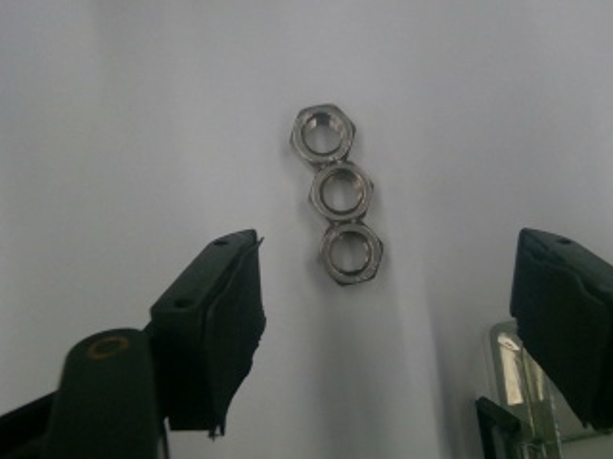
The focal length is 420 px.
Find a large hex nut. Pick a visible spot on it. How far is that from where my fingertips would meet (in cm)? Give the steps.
Where the fingertips would meet: at (382, 261), depth ≈ 11.2 cm
Large hex nut: at (324, 115), depth ≈ 14.2 cm
Ahead = object depth - fingertip depth = 14.2 - 11.2 = 3.0 cm
Right of the fingertips ≈ -1.7 cm
Down from the fingertips ≈ -4.8 cm
Straight-line distance = sqrt(ahead^2 + right^2 + down^2) = sqrt(3.0^2 + (-1.7)^2 + (-4.8)^2) = 5.9 cm
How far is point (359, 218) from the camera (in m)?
0.145
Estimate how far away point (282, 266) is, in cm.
14.7
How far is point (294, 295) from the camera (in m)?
0.146
